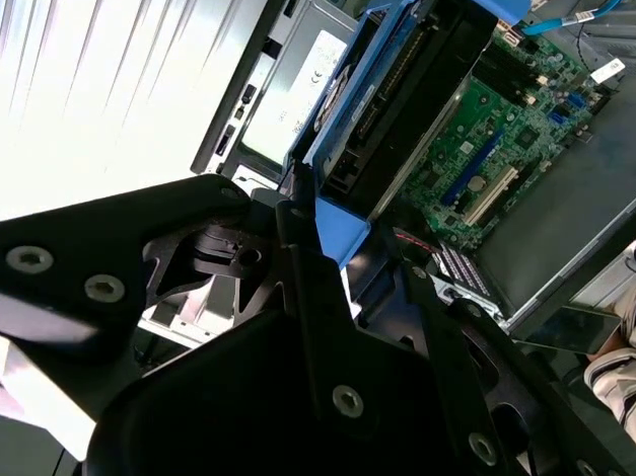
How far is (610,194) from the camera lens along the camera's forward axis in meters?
0.377

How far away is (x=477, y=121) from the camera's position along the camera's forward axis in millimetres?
450

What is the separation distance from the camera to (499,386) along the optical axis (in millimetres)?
103

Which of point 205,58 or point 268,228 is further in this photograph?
point 205,58

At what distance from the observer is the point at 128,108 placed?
0.455m

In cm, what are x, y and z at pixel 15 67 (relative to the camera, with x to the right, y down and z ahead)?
(-33.1, -18.7, 43.2)

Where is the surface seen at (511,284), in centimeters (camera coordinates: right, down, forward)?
(20.9, 5.0, 43.3)

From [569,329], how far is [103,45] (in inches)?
28.79

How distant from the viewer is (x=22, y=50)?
1.389 feet

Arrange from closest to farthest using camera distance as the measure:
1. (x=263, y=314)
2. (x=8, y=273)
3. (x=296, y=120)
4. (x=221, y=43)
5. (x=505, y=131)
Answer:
(x=8, y=273) → (x=263, y=314) → (x=296, y=120) → (x=221, y=43) → (x=505, y=131)

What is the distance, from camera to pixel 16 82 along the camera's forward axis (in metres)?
0.439

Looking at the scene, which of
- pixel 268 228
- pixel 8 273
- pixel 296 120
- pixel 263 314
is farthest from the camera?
pixel 296 120

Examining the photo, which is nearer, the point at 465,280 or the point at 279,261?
the point at 279,261

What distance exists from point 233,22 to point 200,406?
44.1 centimetres

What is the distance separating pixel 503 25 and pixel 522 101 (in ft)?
0.282

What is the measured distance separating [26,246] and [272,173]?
260 millimetres

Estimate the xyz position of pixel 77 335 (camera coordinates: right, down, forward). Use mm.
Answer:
(-38, 15, 62)

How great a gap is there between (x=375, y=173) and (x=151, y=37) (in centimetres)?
39.1

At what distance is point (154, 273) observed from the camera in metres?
0.089

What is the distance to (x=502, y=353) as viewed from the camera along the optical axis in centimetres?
10.6

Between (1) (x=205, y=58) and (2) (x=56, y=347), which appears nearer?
(2) (x=56, y=347)

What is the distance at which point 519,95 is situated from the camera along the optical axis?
1.418ft
